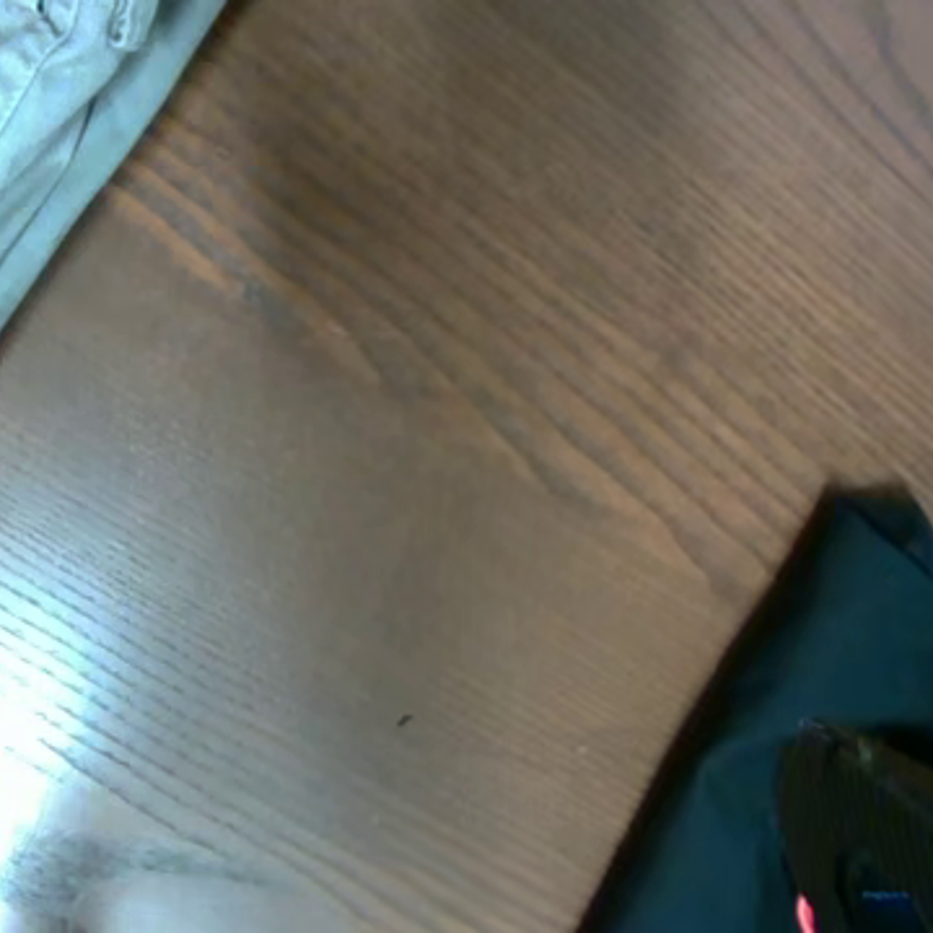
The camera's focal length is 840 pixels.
Q: How much left-right adjustment before the fingers are lined up with the black fabric at [872, 649]?
A: Right: 20.7cm.
Q: Along the gripper's pointing direction, how far is the fingertip plane from the black fabric at [872, 649]?
A: Roughly 21.6cm.
